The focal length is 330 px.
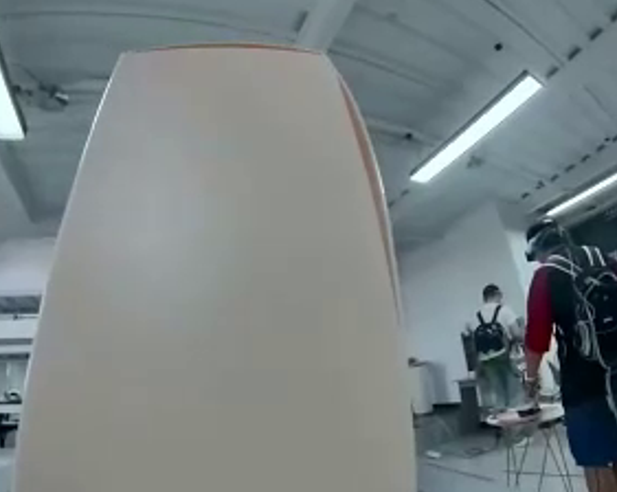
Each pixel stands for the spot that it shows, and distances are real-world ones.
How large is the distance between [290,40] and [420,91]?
109.0 cm

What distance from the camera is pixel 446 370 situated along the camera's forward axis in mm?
4433

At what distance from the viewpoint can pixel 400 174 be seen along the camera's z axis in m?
3.51

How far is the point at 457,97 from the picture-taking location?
2.56 metres

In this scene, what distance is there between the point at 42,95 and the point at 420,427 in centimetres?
446.6

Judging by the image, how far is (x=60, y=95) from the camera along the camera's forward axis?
129.3 cm

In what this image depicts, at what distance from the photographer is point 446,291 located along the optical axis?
4629mm

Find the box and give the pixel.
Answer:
[220, 376]

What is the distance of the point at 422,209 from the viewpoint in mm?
4331

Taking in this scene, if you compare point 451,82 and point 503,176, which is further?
point 503,176

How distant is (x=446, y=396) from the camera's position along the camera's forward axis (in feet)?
14.28

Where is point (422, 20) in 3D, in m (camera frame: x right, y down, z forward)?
(0.741, -1.354, 1.893)

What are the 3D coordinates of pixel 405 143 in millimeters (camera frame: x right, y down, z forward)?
(876, -911, 3028)

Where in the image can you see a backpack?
(602, 312)

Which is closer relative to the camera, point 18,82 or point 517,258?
point 18,82

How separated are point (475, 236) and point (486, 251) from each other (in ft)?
0.82

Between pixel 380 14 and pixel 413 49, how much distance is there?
37.7 cm

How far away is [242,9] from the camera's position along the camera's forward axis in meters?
1.60

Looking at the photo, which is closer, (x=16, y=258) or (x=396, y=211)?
(x=396, y=211)
